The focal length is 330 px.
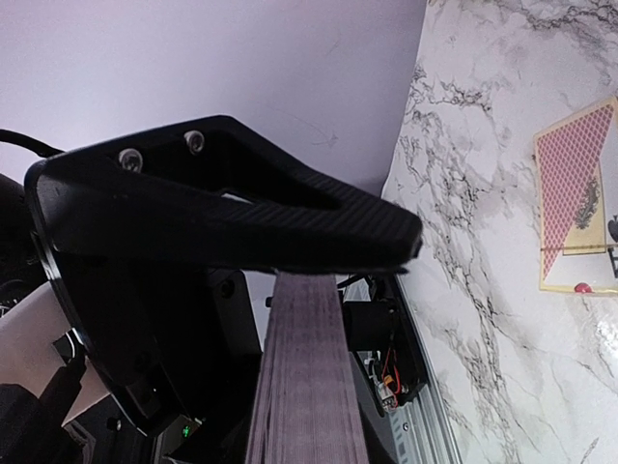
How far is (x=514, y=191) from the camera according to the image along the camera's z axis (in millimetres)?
201

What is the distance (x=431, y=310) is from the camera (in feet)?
1.020

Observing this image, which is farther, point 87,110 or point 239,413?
point 87,110

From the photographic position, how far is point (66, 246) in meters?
0.062

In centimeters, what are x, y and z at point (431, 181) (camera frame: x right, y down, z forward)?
(13.7, -5.1, 33.2)

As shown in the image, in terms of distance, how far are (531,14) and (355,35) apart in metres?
0.262

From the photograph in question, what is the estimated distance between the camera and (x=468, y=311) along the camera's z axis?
0.245 m

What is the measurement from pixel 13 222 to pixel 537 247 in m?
0.285

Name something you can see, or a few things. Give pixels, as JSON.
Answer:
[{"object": "deck", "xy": [307, 387]}]

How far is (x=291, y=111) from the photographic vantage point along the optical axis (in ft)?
1.485

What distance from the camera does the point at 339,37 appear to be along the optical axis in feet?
1.269

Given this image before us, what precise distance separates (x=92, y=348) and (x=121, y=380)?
0.047 feet

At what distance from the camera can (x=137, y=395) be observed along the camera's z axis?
0.341 ft

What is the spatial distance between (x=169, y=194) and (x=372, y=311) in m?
0.347

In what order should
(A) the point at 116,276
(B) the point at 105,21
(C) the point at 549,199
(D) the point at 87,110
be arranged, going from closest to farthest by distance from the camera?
(A) the point at 116,276, (C) the point at 549,199, (B) the point at 105,21, (D) the point at 87,110

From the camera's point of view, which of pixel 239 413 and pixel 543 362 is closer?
pixel 239 413

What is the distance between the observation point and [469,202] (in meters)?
0.259

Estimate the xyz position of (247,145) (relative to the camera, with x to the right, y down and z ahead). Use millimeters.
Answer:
(-14, -22, 86)
